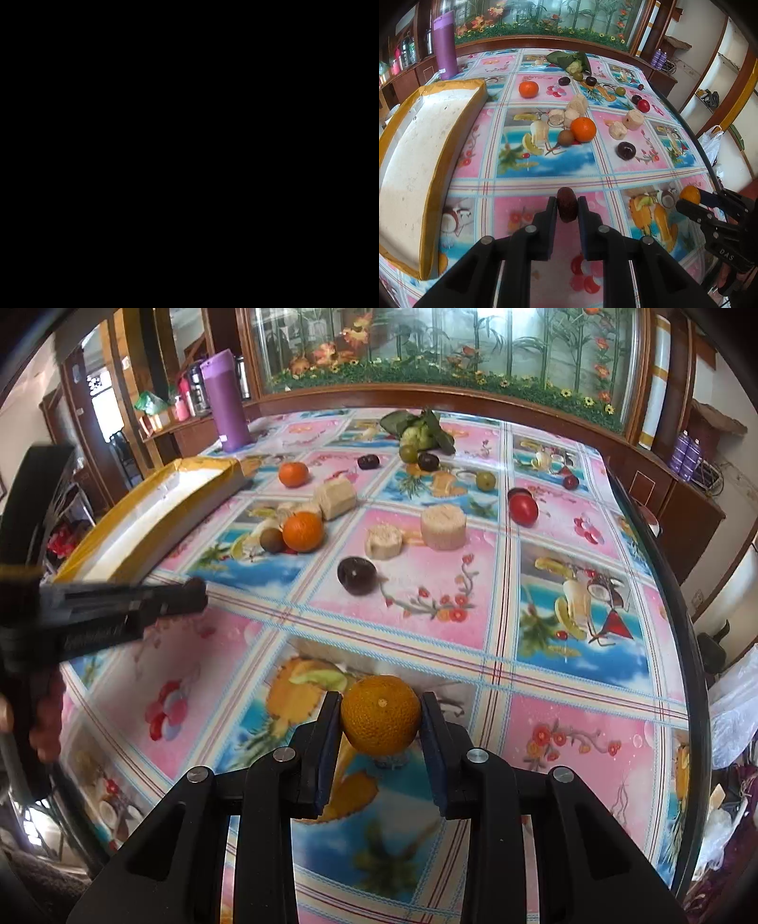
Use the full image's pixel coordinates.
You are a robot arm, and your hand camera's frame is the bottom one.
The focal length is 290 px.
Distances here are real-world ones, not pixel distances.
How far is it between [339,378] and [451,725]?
4.761ft

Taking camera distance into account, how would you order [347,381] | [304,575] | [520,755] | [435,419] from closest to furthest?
1. [520,755]
2. [304,575]
3. [435,419]
4. [347,381]

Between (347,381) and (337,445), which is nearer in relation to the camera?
(337,445)

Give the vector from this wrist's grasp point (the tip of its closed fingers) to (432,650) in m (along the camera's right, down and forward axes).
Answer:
(0.032, -0.021, 0.044)

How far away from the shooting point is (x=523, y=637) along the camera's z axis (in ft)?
0.57

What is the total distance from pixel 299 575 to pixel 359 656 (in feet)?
0.29

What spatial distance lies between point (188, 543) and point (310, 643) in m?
0.21

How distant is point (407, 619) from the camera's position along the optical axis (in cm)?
18.8

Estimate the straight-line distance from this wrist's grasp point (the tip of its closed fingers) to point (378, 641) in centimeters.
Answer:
5.6

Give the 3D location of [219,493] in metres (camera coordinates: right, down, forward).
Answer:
(-0.189, -0.159, 0.290)

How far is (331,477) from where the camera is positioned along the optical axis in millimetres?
314

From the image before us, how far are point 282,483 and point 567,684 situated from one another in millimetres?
340

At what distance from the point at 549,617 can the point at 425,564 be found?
10.2 centimetres

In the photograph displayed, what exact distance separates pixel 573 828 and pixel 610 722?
0.440 feet

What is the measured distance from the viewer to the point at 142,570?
9.04 inches

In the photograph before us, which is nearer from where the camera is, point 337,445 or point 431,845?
point 431,845

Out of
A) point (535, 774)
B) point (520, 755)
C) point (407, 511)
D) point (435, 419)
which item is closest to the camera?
point (535, 774)

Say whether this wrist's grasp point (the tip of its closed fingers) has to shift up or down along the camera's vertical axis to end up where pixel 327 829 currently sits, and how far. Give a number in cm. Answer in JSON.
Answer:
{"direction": "down", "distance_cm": 6.3}

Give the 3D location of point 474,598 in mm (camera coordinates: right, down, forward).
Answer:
(68, -18, 196)

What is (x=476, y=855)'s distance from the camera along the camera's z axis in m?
0.05

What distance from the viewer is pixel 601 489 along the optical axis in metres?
0.31

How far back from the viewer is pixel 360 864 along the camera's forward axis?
0.336ft

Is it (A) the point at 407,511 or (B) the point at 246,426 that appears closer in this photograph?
(A) the point at 407,511

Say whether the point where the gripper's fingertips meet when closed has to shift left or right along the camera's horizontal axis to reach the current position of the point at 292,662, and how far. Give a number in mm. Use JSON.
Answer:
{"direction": "left", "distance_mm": 53}

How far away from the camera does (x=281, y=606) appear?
0.657ft

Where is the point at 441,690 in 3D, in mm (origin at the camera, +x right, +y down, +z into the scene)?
(37, 37, 158)

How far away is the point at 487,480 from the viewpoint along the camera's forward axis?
0.27 meters
